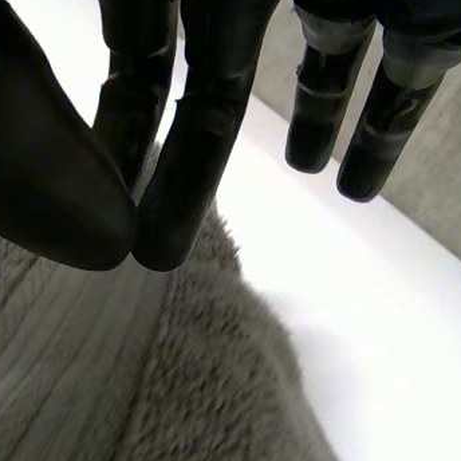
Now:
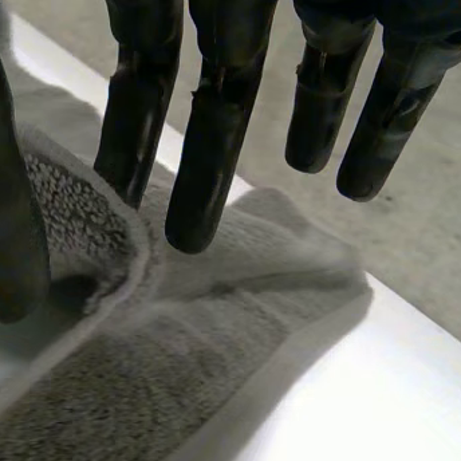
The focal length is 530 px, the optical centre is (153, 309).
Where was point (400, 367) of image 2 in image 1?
out of view
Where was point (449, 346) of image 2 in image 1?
out of view
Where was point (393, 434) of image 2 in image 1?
out of view
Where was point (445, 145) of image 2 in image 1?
out of view
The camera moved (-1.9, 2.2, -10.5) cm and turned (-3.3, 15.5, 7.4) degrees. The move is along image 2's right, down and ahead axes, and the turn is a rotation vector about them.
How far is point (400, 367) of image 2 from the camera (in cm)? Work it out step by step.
Same point in image 1: out of view, so can't triangulate
Depth by eye: about 46.1 cm
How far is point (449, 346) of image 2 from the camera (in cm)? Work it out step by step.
Same point in image 1: out of view, so can't triangulate
Depth by eye: about 53.9 cm
